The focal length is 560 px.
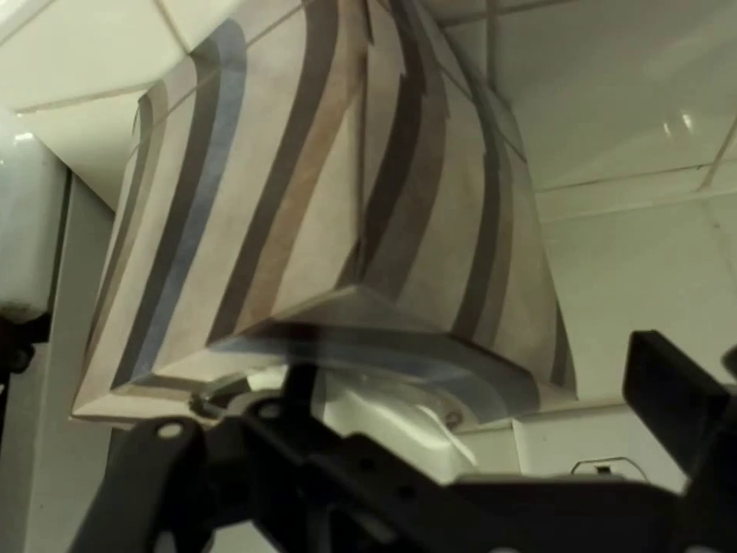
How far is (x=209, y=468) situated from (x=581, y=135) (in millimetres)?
226

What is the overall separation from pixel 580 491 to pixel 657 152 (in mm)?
232

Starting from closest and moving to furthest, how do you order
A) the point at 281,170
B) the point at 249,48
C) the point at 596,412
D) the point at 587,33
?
the point at 281,170 < the point at 249,48 < the point at 587,33 < the point at 596,412

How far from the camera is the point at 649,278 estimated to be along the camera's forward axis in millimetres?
294

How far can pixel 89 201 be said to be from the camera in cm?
28.4

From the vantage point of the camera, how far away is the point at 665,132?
0.262 m

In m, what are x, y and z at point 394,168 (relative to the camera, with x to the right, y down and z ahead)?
(0.006, -0.026, 0.134)

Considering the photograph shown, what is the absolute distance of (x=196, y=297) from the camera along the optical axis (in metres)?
0.141

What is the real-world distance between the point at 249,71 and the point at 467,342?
0.334 feet

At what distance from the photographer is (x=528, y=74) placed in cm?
22.9

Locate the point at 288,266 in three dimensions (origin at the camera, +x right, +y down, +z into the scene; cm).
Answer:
(-1.8, -0.2, 12.4)

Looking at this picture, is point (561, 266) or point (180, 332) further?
point (561, 266)

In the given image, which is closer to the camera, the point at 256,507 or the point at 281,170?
the point at 256,507

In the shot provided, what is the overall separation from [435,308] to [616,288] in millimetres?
199

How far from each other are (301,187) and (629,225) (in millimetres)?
239

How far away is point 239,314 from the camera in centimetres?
12.8

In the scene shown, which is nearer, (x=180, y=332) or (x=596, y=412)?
(x=180, y=332)

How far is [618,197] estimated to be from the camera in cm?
30.5

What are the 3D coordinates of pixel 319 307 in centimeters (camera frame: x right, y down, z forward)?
(-1.0, 0.7, 11.8)

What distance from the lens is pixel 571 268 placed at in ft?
1.001

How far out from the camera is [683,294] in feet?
0.941

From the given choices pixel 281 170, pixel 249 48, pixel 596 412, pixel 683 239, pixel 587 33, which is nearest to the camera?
pixel 281 170

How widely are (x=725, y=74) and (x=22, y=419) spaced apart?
0.322 meters
